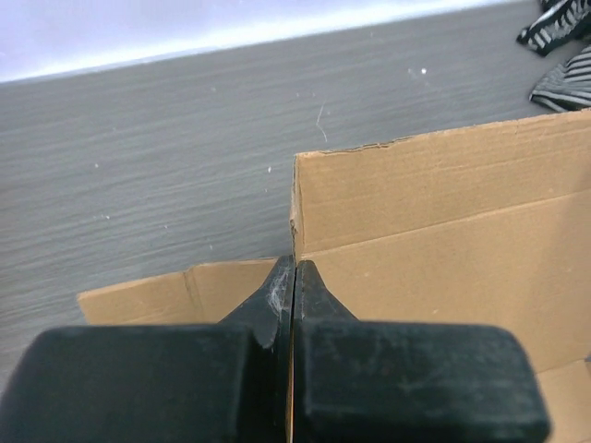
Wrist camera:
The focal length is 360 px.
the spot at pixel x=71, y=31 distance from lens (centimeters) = 45.6
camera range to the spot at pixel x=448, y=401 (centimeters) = 3.0
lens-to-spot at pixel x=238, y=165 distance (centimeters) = 42.2
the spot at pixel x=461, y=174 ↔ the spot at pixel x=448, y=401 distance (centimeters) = 18.9
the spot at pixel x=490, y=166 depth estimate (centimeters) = 19.8
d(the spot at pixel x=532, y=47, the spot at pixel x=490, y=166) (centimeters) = 44.3
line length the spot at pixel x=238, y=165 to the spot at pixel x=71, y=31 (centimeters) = 28.4
